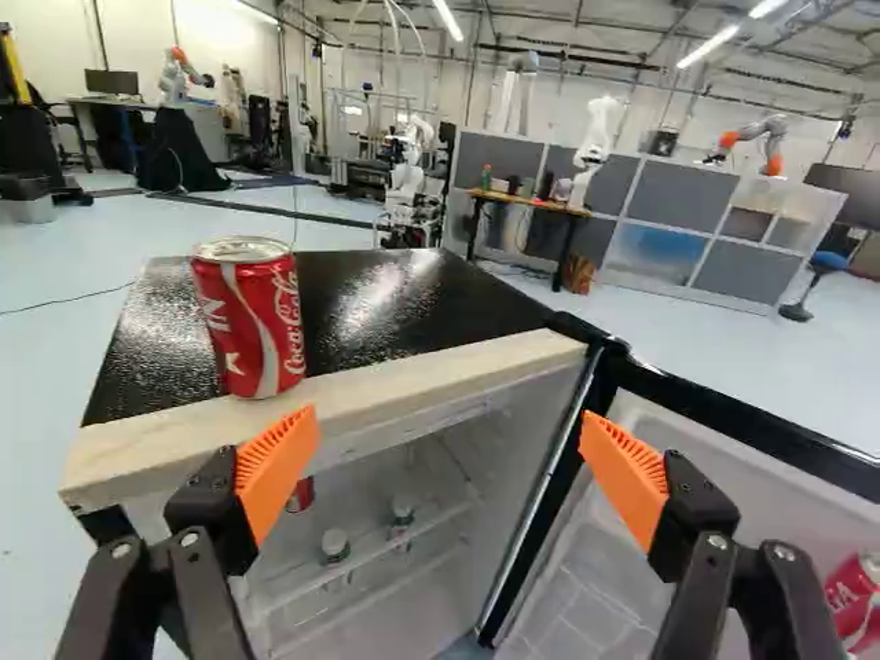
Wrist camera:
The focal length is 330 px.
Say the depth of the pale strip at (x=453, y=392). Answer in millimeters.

292 millimeters

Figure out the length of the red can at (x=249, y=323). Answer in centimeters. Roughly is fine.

11 centimeters

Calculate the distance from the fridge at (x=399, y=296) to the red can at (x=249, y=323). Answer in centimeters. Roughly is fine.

24 centimeters

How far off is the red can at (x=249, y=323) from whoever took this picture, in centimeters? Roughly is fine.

20 centimeters

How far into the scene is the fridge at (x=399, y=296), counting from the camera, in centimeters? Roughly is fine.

44 centimeters

